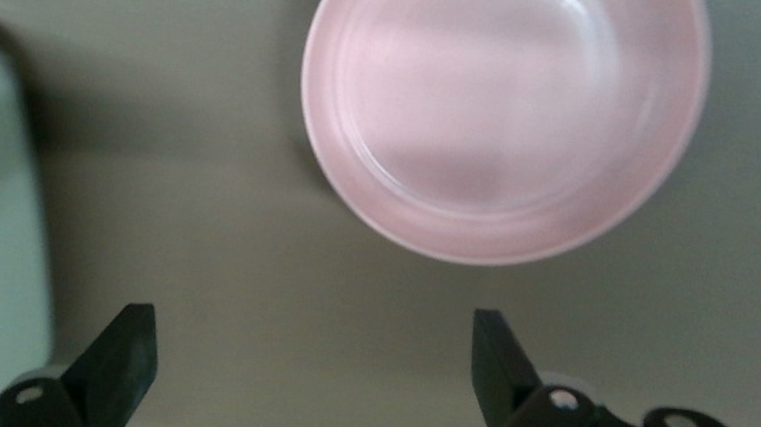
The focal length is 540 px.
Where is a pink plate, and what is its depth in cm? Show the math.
Pixel: (508, 51)
Edge pixels: (303, 107), (707, 32)
Span in the image = sqrt((707 - 303)**2 + (107 - 32)**2) = 411 px
Physical span ~ 20.7 cm
Distance = focal length * physical span / span in the image = 540 * 20.7 / 411 = 27.2 cm
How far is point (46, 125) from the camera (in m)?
0.307
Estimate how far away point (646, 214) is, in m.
0.313
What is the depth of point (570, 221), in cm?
30.6
